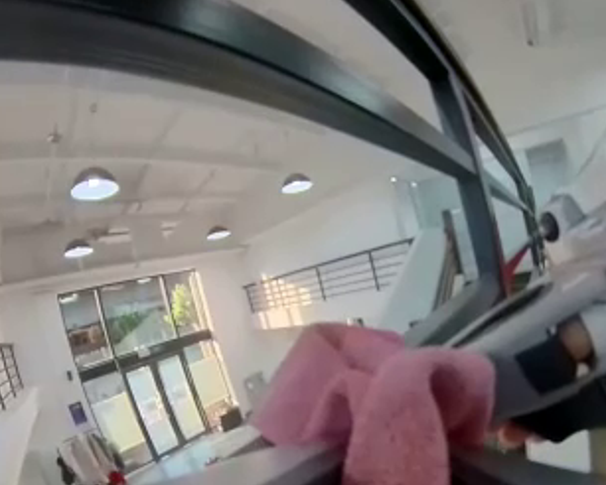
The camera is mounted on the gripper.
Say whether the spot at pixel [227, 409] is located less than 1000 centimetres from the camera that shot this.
Yep.

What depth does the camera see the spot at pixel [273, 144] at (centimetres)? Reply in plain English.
Depth: 542 centimetres.

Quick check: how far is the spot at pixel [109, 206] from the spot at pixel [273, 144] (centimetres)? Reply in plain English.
About 350 centimetres.

